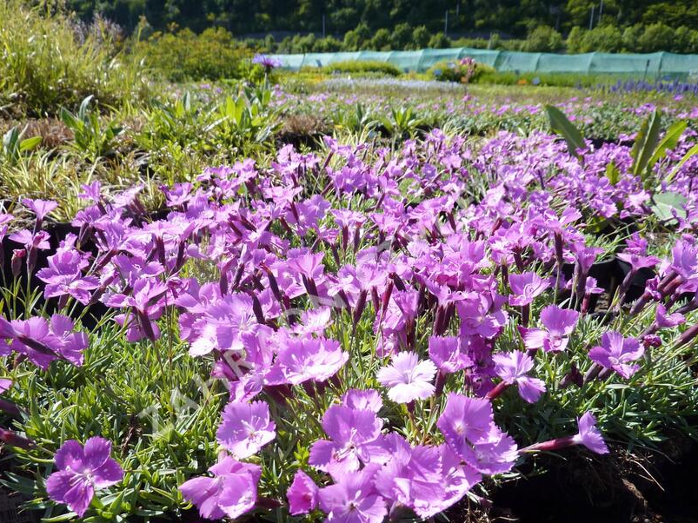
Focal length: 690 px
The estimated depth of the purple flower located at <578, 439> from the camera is 0.325 meters.
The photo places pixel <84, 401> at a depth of 0.372 meters.
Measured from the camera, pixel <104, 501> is 0.341 meters away.
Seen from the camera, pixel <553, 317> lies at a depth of 0.357 meters.
